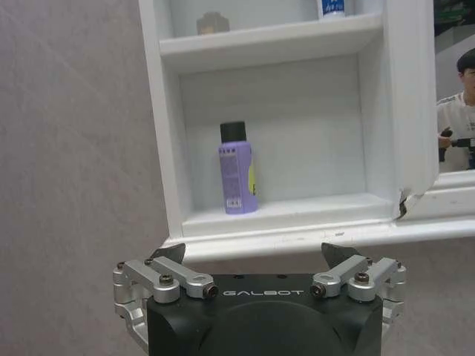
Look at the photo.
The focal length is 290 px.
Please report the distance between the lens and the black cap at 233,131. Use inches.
15 in or so.
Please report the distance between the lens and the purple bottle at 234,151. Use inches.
15 in or so.
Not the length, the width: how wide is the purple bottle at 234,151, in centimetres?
That'd be about 4 cm.
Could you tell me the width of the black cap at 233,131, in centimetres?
Looks like 3 cm.
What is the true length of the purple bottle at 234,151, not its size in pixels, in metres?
Maybe 0.12 m.
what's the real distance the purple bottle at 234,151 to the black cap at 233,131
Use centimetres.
Close to 3 cm.
